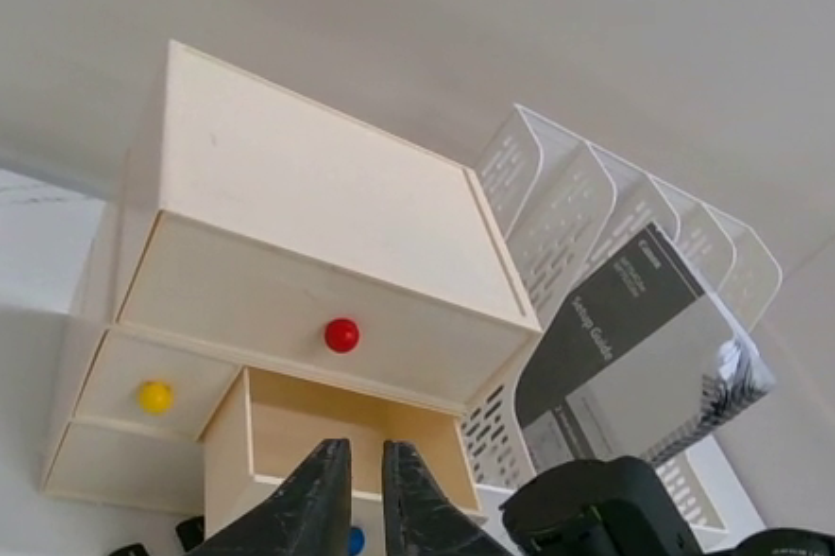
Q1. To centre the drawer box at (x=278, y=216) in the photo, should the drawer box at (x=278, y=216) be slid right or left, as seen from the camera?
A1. Right.

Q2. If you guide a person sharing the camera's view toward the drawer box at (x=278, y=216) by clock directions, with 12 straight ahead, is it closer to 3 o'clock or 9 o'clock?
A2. 9 o'clock.

